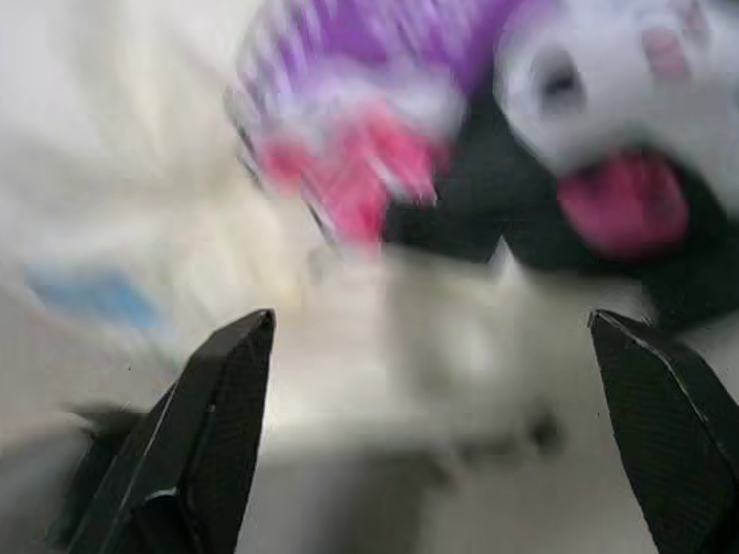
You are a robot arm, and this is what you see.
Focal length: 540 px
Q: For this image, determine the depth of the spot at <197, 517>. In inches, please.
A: 2.8 inches or so.
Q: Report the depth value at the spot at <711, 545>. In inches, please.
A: Roughly 2.8 inches.
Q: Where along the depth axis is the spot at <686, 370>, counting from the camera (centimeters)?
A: About 8.0 centimeters.
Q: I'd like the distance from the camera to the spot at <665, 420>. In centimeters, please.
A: The depth is 8.2 centimeters.
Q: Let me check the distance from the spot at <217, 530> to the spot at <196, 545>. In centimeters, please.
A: That's roughly 0.5 centimeters.
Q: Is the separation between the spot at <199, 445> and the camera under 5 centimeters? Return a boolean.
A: False
